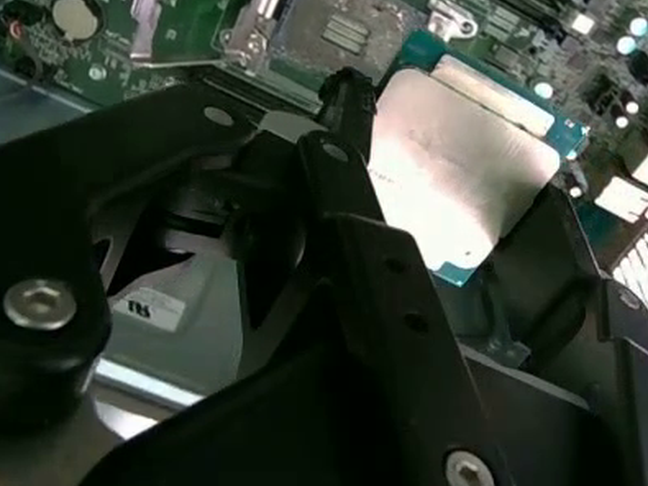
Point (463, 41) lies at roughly 289 millimetres from the camera.
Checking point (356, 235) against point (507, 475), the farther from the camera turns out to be point (356, 235).
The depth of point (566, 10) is 263 millimetres.
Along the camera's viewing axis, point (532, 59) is 289 millimetres out.
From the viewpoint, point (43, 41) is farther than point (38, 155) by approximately 236 millimetres.
